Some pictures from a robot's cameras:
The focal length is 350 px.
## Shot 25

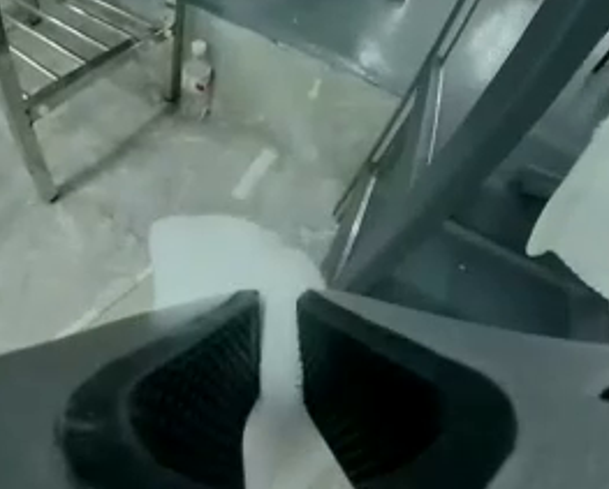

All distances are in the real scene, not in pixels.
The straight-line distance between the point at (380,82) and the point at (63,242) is 72.7cm.
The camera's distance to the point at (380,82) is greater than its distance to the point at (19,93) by 25.4cm.
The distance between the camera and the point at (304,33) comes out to 66.9cm.
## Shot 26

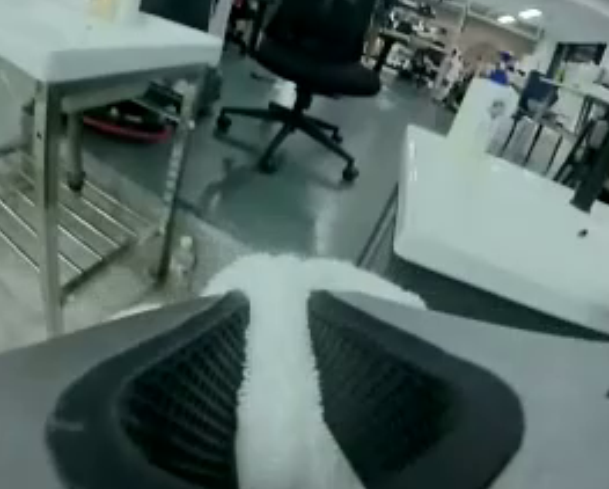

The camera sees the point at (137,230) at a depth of 94.1cm.
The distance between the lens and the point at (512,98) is 51.3cm.
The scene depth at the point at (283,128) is 139.2cm.
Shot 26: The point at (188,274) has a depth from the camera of 108.8cm.
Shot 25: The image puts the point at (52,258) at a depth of 61.1cm.
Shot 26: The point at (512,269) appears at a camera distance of 30.9cm.
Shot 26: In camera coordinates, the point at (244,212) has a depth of 109.5cm.
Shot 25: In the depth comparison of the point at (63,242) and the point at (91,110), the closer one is the point at (63,242).
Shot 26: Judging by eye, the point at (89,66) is 41.6cm from the camera.
